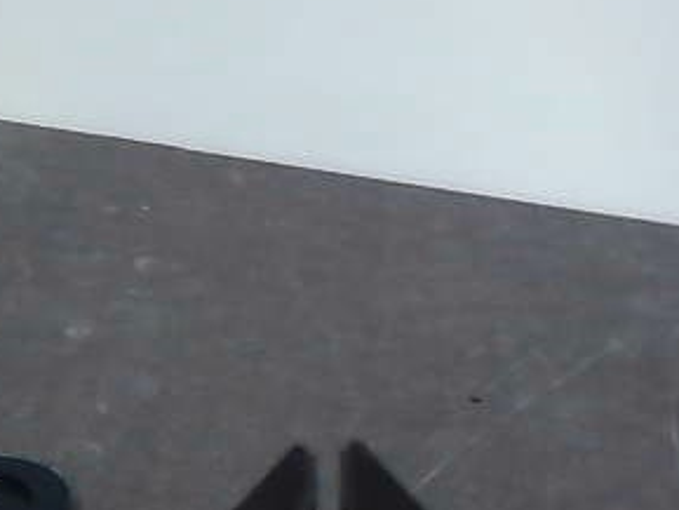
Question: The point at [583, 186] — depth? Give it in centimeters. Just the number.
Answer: 74.1

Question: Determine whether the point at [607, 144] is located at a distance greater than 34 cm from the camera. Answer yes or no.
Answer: Yes

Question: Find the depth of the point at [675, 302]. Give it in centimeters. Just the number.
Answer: 63.5

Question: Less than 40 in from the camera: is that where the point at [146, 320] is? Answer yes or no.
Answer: Yes

